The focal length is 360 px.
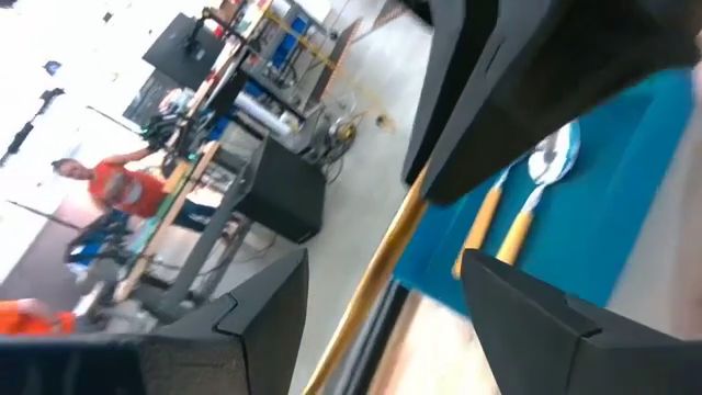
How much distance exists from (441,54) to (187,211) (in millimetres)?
3050

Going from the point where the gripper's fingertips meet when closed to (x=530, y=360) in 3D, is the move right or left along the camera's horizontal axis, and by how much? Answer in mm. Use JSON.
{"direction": "right", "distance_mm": 26}

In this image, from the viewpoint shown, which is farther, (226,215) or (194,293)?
(194,293)

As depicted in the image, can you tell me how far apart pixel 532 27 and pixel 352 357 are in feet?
1.201

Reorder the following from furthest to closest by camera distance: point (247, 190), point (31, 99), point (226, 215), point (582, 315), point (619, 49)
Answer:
point (31, 99) > point (226, 215) > point (247, 190) > point (619, 49) > point (582, 315)

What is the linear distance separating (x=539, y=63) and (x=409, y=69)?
2.854 meters

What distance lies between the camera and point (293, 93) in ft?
12.945

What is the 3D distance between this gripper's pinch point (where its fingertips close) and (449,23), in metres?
0.081

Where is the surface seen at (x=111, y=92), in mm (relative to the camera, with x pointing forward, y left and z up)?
(3998, 2762, 1229)

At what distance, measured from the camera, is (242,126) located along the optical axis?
3.191 m

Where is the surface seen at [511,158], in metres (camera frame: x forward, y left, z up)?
(0.108, -0.048, 0.013)

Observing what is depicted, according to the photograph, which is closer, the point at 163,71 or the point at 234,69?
the point at 163,71

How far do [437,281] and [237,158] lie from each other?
2580 millimetres

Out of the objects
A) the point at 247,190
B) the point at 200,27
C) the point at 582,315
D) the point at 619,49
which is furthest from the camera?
the point at 200,27

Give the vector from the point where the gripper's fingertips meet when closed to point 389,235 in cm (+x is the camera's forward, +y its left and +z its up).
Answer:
(0.8, -0.2, 0.8)

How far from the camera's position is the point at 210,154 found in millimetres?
2564

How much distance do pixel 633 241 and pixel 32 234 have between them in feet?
15.734

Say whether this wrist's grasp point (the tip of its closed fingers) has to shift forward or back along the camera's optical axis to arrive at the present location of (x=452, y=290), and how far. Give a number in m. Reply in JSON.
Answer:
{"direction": "forward", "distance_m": 0.228}

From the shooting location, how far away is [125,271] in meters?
2.463

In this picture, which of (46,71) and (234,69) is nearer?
(234,69)

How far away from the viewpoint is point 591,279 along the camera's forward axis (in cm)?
22.0

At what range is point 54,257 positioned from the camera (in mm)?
3648

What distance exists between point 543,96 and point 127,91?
4.955 meters

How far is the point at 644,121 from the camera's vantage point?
0.715ft

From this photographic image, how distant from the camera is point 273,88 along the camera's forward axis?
135.81 inches

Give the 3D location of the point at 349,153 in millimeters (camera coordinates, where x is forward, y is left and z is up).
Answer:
(2802, 38, 375)

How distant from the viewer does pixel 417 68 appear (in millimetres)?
2649
